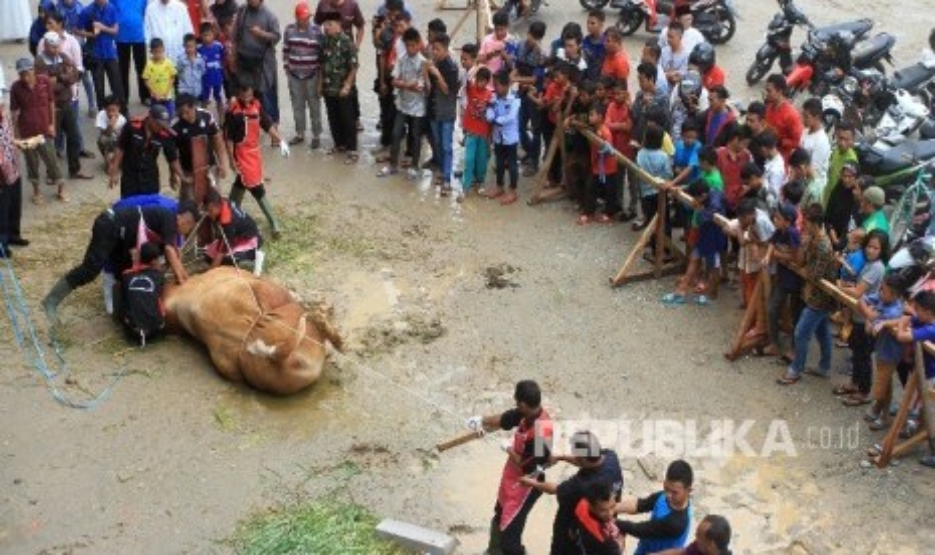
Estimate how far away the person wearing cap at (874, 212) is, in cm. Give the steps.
Edge pixels: (874, 184), (874, 230)
Physical span ~ 35.0 cm
Span in pixels = 230 - 184 = 46 px
Focal length ~ 1180 px
Depth = focal length * physical span / span in pixels = 1180 * 35.0 / 46 = 897.8 cm
